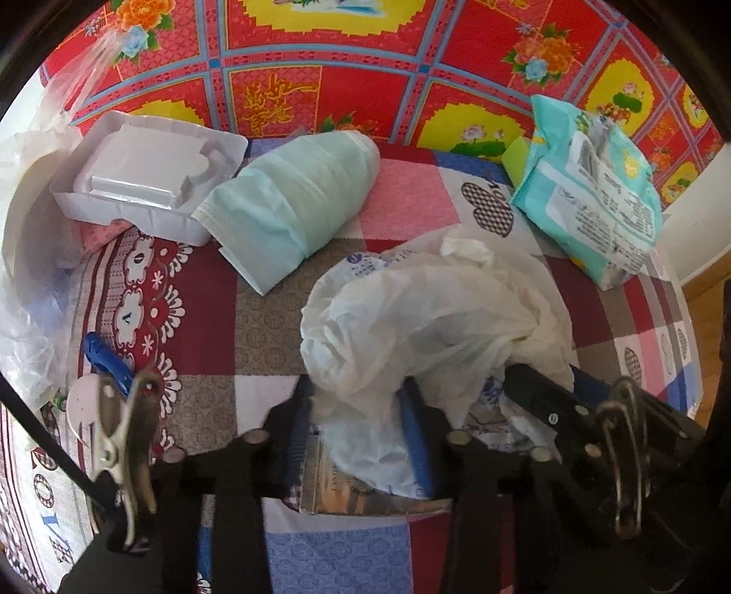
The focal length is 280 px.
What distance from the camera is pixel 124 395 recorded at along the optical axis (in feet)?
0.335

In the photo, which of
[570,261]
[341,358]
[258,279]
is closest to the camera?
[341,358]

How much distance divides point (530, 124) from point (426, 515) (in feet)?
1.027

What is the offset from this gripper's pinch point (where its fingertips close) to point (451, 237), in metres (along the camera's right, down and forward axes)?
(0.050, -0.073, 0.004)

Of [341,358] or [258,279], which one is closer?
[341,358]

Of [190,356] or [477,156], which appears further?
[477,156]

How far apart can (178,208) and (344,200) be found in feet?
0.302

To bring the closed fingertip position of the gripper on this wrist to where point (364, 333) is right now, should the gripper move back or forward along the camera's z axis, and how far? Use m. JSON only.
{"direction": "back", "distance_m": 0.028}

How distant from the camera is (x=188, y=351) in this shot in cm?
12.2

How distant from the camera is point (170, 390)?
0.112m

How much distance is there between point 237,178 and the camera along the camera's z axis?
0.122m

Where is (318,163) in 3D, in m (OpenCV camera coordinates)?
(-0.021, -0.085, 0.142)

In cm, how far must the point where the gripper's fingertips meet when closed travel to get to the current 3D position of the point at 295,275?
6.5

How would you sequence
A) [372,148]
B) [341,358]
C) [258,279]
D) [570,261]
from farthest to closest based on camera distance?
[570,261] > [372,148] > [258,279] > [341,358]

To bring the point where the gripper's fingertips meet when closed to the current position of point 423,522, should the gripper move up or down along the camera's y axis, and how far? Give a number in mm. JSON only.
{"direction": "down", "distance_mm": 69}

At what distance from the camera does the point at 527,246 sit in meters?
0.185

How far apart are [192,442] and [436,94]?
27.7 cm

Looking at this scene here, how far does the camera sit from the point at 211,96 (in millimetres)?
137

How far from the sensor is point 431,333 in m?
0.102

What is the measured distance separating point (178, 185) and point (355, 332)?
121mm

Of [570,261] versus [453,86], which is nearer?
[453,86]

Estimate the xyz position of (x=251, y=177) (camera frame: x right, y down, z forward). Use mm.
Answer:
(-53, -69, 125)

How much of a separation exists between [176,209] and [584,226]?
0.275 meters

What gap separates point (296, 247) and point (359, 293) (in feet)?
0.168

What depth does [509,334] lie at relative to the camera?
0.344 ft

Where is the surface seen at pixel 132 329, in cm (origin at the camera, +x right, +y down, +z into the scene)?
(-12.4, 1.0, 11.9)

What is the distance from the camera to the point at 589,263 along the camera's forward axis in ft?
0.577
